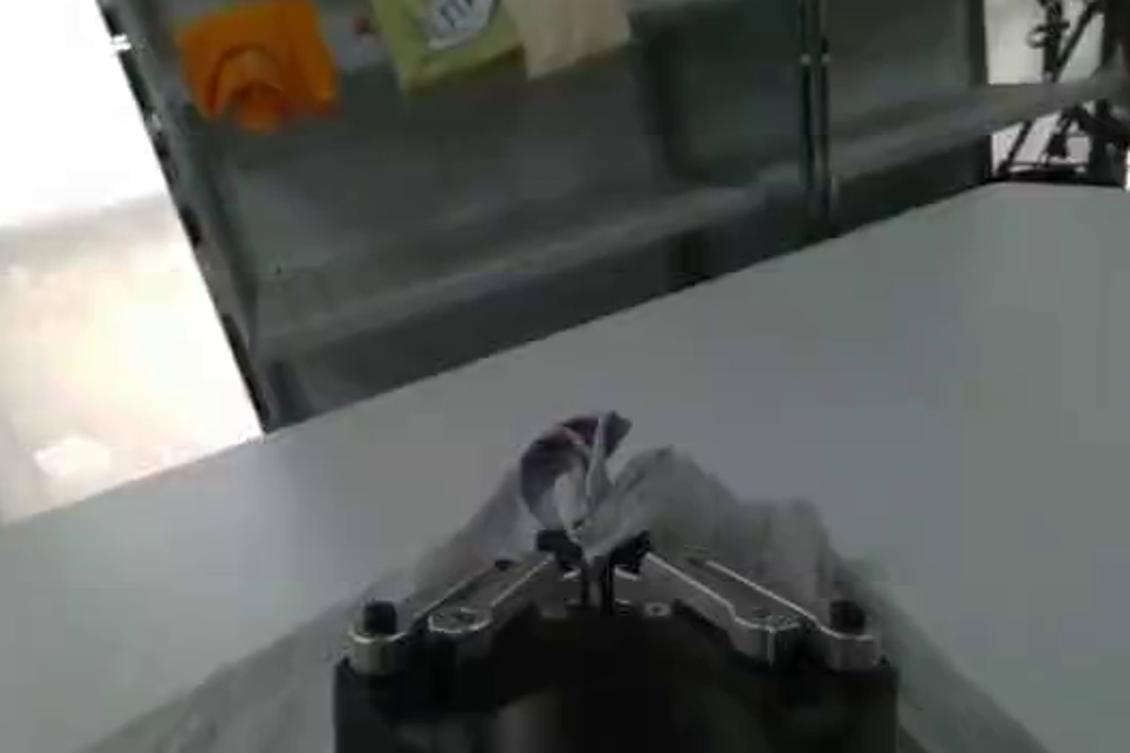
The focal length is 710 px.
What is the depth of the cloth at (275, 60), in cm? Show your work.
Real size ≈ 18.3 cm
Edges: (190, 89), (324, 45)
Size in pixels = √((324 - 190)² + (89 - 45)²) = 141 px
Distance = focal length × real size / size in pixels = 710 × 18.3 / 141 = 92.1 cm
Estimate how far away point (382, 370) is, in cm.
146.6
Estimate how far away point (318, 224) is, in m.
1.37
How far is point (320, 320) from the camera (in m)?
1.05
